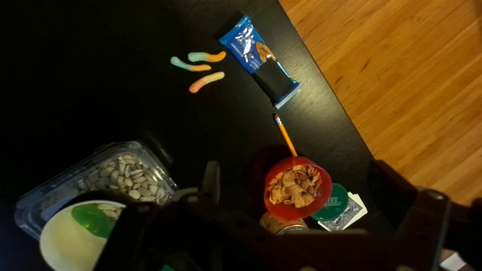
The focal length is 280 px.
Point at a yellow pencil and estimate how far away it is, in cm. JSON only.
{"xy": [276, 117], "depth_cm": 45.5}
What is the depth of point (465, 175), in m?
1.764
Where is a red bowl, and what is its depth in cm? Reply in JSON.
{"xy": [285, 211], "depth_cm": 49.5}
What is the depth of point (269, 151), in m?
0.483
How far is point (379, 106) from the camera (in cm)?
138.9
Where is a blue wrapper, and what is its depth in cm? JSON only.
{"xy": [243, 41], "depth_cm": 38.5}
